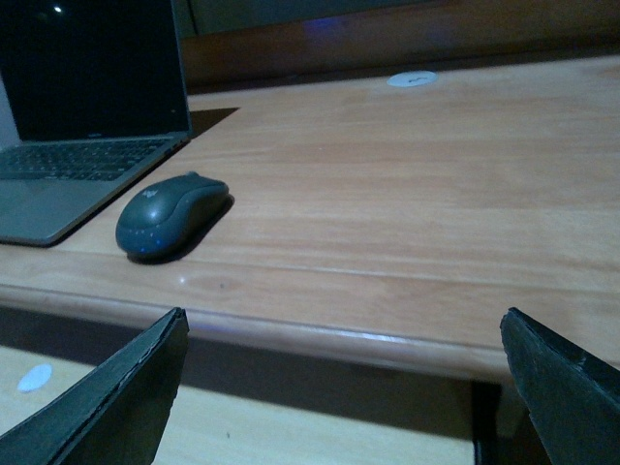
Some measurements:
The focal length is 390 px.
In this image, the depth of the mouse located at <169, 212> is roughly 26.3 cm.
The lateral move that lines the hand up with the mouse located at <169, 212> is 10.5 cm to the left.
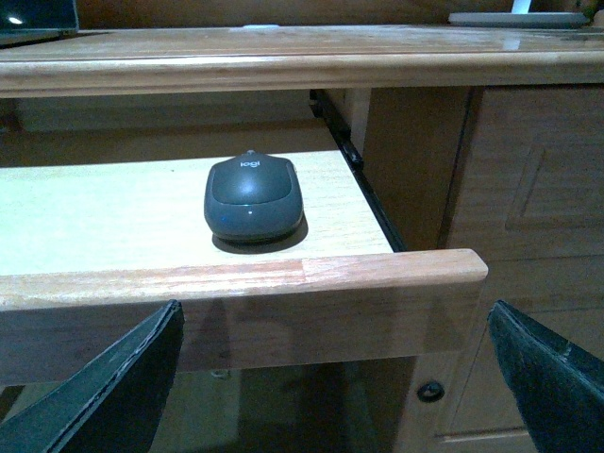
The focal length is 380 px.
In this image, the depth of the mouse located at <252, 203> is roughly 20.8 cm.
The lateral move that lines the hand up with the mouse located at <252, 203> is 3.6 cm to the left.
